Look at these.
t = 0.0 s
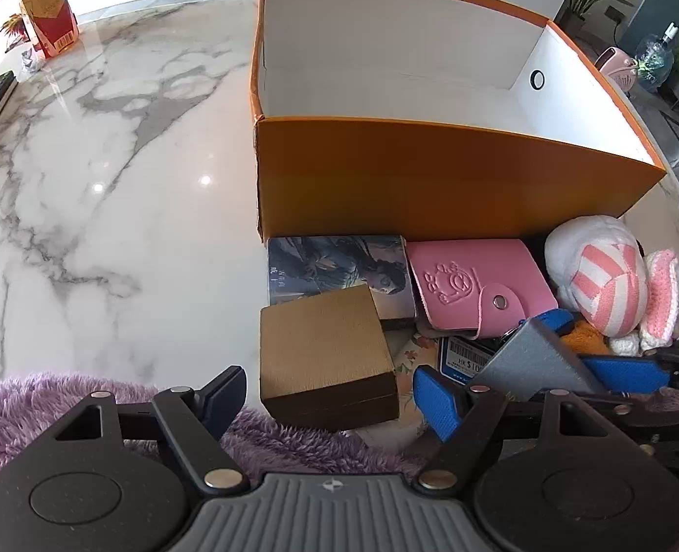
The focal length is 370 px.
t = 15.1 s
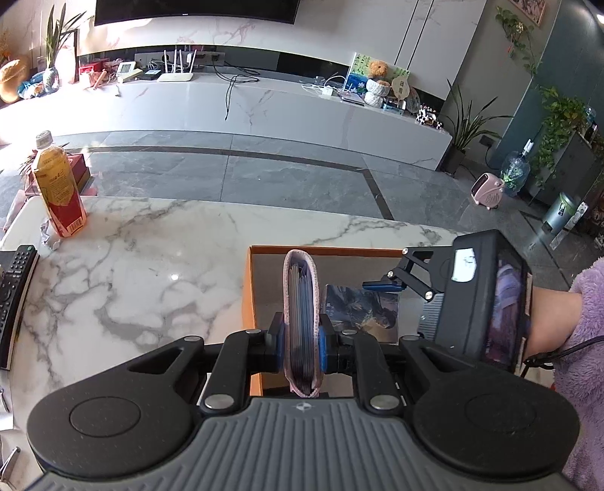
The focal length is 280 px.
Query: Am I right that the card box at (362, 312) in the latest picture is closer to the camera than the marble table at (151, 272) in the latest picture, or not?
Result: yes
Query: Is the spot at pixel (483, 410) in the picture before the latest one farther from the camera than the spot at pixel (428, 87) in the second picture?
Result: no
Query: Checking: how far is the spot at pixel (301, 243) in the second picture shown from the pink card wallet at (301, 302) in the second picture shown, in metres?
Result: 0.335 m
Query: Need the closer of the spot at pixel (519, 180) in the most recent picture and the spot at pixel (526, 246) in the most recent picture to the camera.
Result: the spot at pixel (526, 246) in the most recent picture
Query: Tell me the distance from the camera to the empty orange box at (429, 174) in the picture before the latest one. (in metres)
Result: 0.179 m
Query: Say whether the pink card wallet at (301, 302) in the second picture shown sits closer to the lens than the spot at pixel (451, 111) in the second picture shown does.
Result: yes
